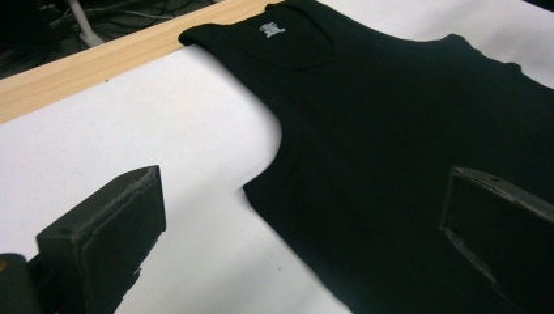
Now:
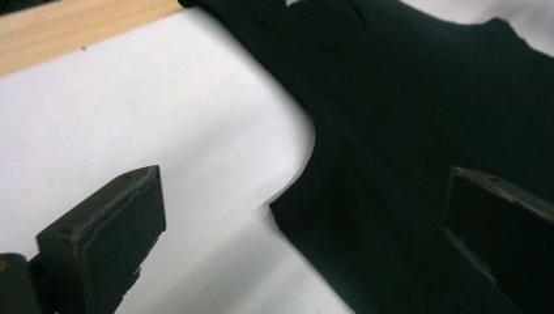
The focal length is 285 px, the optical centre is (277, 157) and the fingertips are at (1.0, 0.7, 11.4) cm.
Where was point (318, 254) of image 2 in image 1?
[281, 224]
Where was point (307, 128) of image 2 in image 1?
[277, 130]
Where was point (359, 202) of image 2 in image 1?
[317, 184]
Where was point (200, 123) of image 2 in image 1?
[191, 130]
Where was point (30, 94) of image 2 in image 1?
[67, 115]
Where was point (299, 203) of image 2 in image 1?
[267, 185]
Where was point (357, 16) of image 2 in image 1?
[326, 41]
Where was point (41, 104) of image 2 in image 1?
[74, 121]
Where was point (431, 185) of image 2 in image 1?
[382, 171]
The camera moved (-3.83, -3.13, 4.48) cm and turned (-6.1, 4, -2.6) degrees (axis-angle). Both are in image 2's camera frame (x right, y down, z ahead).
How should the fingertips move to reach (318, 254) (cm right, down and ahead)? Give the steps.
Match in image 1: (281, 224)
Lens distortion: small
Without the rotation = (281, 224) rotated by (6.1, -4, 2.6) degrees = (259, 192)
Disparity in y = 192 - 254 = -62 px
Pixels from centre = 192 - 157 = 35 px
Depth = (focal length * move down - pixels from centre * move ahead) / disparity = (285 * (-3.13) - 35 * 4.48) / (-62) = (-892.05 - 156.8) / (-62) = -1048.85 / (-62) = 16.9 cm
Right of the camera = (x - centre x) * depth / focal length = (318 - 277) * 16.9 / 285 = 2.4 cm
Down from the camera = (y - centre y) * depth / focal length = (254 - 157) * 16.9 / 285 = 5.8 cm
From the fingertips = (right, down, depth) - fingertips = (2.4, 5.8, 16.9) - (1.0, 0.7, 11.4) = (1.4, 5.1, 5.5) cm
Between the fingers? no
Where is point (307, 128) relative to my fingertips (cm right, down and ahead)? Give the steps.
Match in image 1: (277, 130)
Lens distortion: small
Without the rotation = (277, 130) rotated by (6.1, -4, 2.6) degrees = (259, 98)
Disparity in x = 259 - 307 = -48 px
Pixels from centre = 259 - 277 = -18 px
Depth = (focal length * move right - pixels from centre * move ahead) / disparity = (285 * (-3.83) - (-18) * 4.48) / (-48) = (-1091.55 - (-80.64)) / (-48) = -1010.91 / (-48) = 21.1 cm
Right of the camera = (x - centre x) * depth / focal length = (307 - 277) * 21.1 / 285 = 2.2 cm
Down from the camera = (y - centre y) * depth / focal length = (128 - 157) * 21.1 / 285 = -2.1 cm
From the fingertips = (right, down, depth) - fingertips = (2.2, -2.1, 21.1) - (1.0, 0.7, 11.4) = (1.2, -2.8, 9.7) cm
Between the fingers? no
